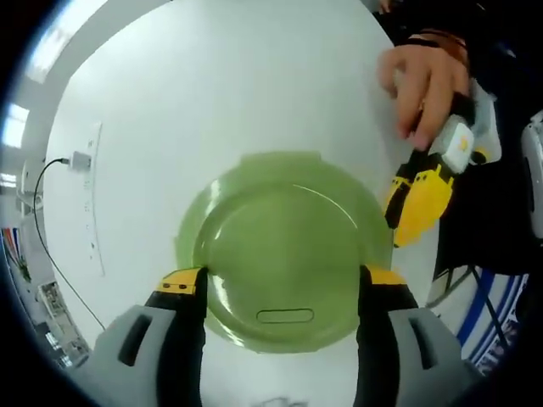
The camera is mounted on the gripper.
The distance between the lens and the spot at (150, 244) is 18.9 cm.
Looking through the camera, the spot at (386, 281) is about 7.9 cm away.
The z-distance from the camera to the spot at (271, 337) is 10.8 cm.
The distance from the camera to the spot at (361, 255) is 11.5 cm.
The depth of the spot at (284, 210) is 11.9 cm.
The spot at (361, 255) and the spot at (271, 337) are 9.4 cm apart.
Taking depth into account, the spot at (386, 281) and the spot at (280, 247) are 7.2 cm apart.
